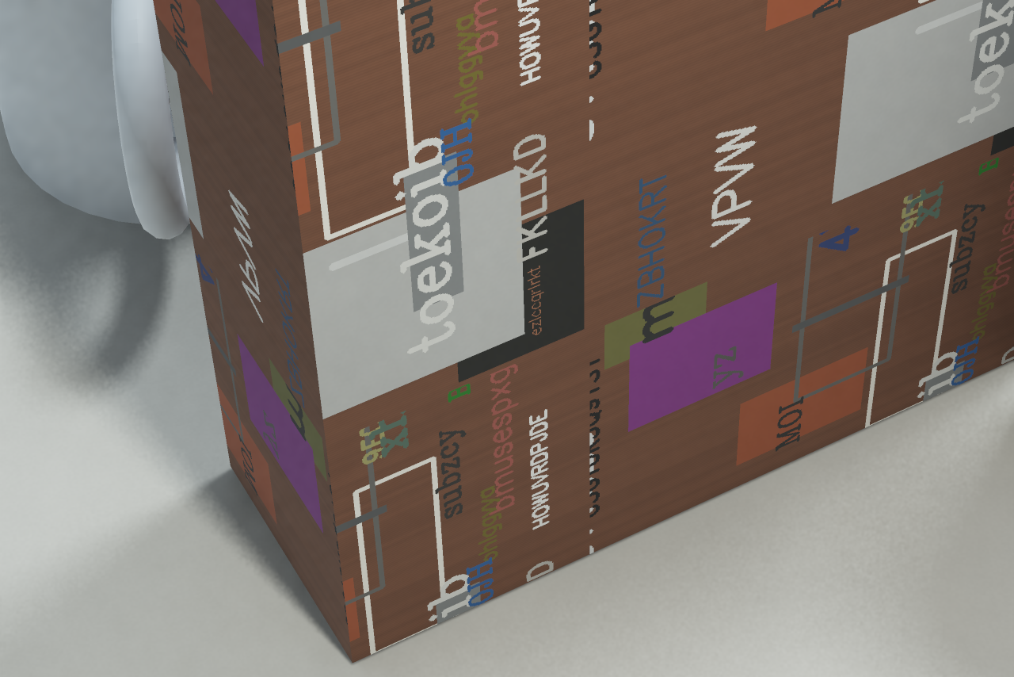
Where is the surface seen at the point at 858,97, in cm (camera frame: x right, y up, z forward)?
(6.0, 4.1, 42.8)

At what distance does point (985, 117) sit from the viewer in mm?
450

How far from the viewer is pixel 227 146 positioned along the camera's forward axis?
0.402 m

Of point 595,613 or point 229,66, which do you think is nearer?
point 229,66

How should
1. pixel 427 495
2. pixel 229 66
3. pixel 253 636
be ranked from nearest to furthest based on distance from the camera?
pixel 229 66 → pixel 427 495 → pixel 253 636

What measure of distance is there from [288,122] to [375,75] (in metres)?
0.015

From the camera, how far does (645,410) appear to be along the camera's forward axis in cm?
45.8

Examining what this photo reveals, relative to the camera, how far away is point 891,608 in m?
0.472

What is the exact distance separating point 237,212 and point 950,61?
125 mm

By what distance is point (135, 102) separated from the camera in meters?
0.476

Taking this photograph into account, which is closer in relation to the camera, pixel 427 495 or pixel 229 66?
pixel 229 66

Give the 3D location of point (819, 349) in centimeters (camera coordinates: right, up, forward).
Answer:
(5.9, -0.2, 47.3)

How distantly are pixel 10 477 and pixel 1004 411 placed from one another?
19.8 centimetres

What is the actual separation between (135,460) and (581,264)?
123mm

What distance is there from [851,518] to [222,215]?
142 millimetres

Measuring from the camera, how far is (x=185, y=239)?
54.1cm

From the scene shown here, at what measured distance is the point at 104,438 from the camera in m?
0.504

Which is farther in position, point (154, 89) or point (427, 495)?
point (154, 89)

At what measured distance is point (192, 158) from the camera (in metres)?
0.427

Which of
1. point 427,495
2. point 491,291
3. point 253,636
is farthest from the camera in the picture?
point 253,636

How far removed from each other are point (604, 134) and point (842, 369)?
10.1cm

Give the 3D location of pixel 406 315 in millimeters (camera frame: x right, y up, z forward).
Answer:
(-16, 4, 407)

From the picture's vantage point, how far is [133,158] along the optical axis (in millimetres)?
481
